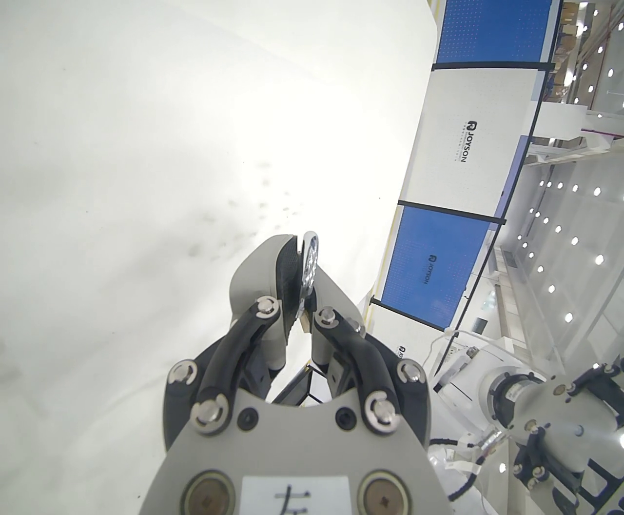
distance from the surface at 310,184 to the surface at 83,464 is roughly 27.6 centimetres
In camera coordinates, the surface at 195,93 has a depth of 11.8 centimetres.
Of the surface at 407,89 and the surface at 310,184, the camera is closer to the surface at 310,184.
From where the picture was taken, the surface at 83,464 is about 13.5 centimetres away.
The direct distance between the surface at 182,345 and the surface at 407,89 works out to 46.7 centimetres.
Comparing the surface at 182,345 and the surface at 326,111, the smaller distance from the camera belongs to the surface at 182,345.
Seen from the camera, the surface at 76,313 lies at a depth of 10.9 centimetres.
